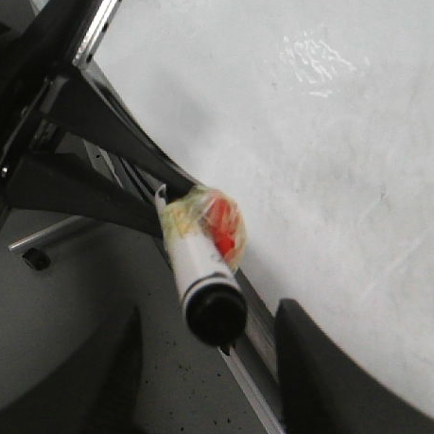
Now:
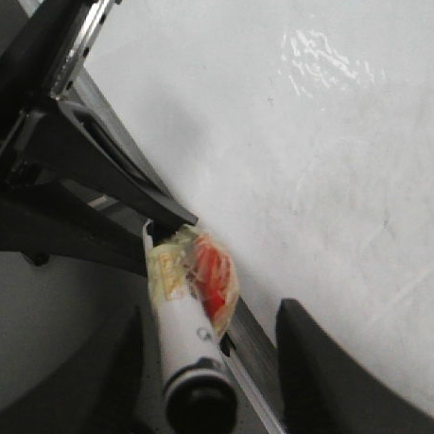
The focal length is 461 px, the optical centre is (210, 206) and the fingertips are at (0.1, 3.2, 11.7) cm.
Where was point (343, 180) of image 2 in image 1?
[343, 157]
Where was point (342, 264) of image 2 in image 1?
[341, 237]
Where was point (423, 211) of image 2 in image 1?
[417, 182]
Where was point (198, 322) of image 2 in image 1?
[211, 251]
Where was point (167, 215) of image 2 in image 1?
[179, 178]
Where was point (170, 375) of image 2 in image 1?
[186, 288]
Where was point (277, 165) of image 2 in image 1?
[280, 147]
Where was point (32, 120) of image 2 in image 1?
[57, 85]
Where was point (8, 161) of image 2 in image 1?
[32, 125]
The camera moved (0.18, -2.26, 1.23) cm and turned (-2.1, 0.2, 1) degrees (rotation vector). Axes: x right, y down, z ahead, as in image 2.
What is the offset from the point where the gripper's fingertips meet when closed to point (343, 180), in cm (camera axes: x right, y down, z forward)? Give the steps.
In image 1: (343, 157)
Lens distortion: small
With the camera's turn undone = (343, 157) rotated by (2.1, -0.2, -1) degrees = (341, 138)
Disparity in y = 138 - 180 = -42 px
Pixels from centre = 138 - 206 = -68 px
Depth = (focal length * move down - pixels from centre * move ahead) / disparity = (461 * (-2.26) - (-68) * 1.23) / (-42) = (-1041.86 - (-83.64)) / (-42) = -958.22 / (-42) = 22.8 cm
Right of the camera = (x - centre x) * depth / focal length = (343 - 210) * 22.8 / 461 = 6.6 cm
Down from the camera = (y - centre y) * depth / focal length = (180 - 206) * 22.8 / 461 = -1.3 cm
From the fingertips = (right, down, depth) - fingertips = (6.6, -1.3, 22.8) - (0.1, 3.2, 11.7) = (6.5, -4.5, 11.1) cm
If I closed now, would that point be between the fingertips? no
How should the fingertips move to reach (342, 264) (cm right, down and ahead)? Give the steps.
In image 1: (341, 237)
Lens distortion: small
With the camera's turn undone = (341, 237) rotated by (2.1, -0.2, -1) degrees = (339, 218)
Disparity in y = 218 - 264 = -46 px
Pixels from centre = 218 - 206 = 12 px
Depth = (focal length * move down - pixels from centre * move ahead) / disparity = (461 * (-2.26) - 12 * 1.23) / (-46) = (-1041.86 - 14.76) / (-46) = -1056.62 / (-46) = 23.0 cm
Right of the camera = (x - centre x) * depth / focal length = (342 - 210) * 23.0 / 461 = 6.6 cm
Down from the camera = (y - centre y) * depth / focal length = (264 - 206) * 23.0 / 461 = 2.9 cm
From the fingertips = (right, down, depth) - fingertips = (6.6, 2.9, 23.0) - (0.1, 3.2, 11.7) = (6.5, -0.3, 11.3) cm
If I closed now, would that point be between the fingertips? no
